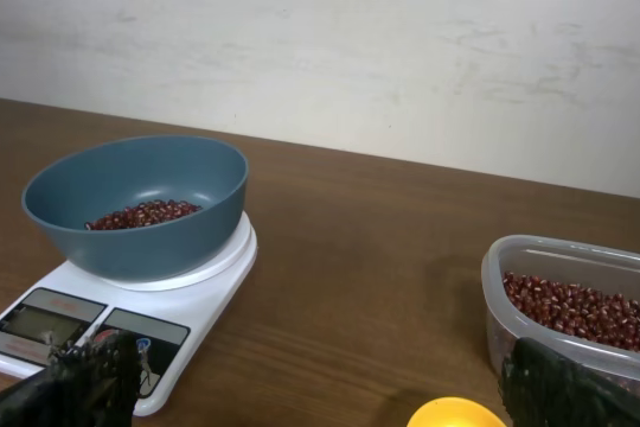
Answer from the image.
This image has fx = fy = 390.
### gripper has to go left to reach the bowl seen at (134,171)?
Yes.

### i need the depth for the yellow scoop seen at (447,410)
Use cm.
22.6 cm.

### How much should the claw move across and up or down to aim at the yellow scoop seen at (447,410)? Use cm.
Move 7.1 cm to the right and 13.0 cm down to align with the yellow scoop seen at (447,410).

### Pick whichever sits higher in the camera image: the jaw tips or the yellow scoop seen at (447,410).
In the camera image, the jaw tips appear higher than the yellow scoop seen at (447,410).

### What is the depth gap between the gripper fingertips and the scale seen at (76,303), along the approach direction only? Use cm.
Something like 17.0 cm.

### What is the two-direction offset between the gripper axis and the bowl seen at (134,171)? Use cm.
Aligning the claw with the bowl seen at (134,171) in the gripper's own frame takes 19.3 cm to the left and 4.9 cm down.

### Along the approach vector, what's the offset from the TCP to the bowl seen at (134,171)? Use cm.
About 28.9 cm.

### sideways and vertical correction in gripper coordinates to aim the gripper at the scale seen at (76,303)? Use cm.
The sideways and vertical offset from the gripper's axis to the scale seen at (76,303) is 19.8 cm to the left and 11.8 cm down.

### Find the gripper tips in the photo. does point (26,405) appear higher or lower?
In the photo, point (26,405) appears lower than the gripper tips.

